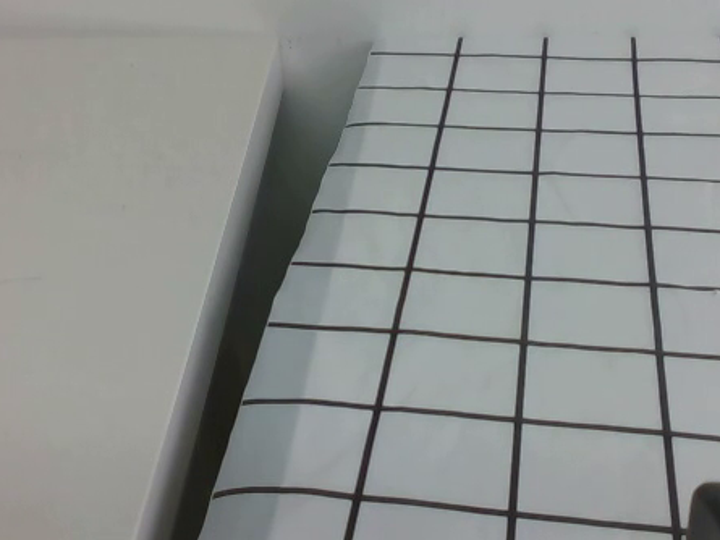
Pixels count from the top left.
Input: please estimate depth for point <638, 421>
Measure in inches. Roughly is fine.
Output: It's about 13 in away.
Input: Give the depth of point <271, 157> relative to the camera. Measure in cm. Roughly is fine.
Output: Somewhere near 63 cm.
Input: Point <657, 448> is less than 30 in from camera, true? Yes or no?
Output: yes
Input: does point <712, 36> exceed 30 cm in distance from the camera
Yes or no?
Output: yes
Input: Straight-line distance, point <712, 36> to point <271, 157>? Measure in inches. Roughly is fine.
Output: About 11 in, straight-line.
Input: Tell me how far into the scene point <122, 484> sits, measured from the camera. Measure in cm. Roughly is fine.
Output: The camera is 32 cm from point <122, 484>.
